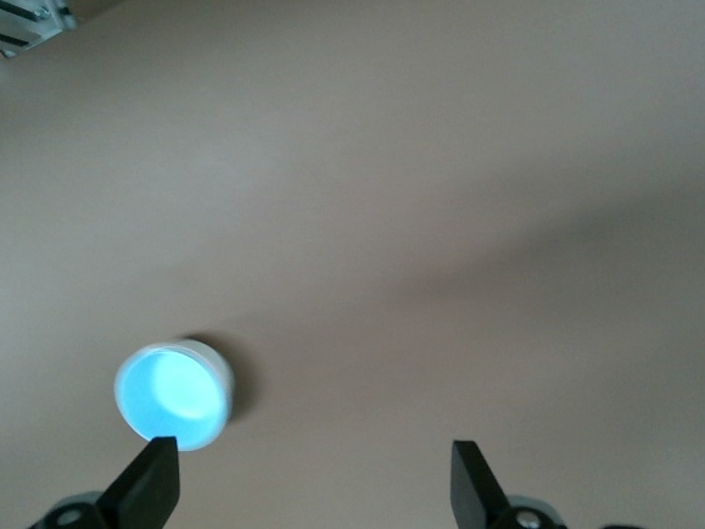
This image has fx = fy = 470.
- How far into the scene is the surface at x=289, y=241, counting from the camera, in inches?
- 20.4 inches, roughly.
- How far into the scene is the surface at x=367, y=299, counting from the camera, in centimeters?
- It's 52.3 centimeters away.
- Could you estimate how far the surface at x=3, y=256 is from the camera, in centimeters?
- I'd say 55.6 centimeters.
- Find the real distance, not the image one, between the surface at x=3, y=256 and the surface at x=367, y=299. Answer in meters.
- Estimated: 0.437 meters.
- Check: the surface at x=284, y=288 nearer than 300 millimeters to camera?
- No.
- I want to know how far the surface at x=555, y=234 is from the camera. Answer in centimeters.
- It's about 48.7 centimeters away.
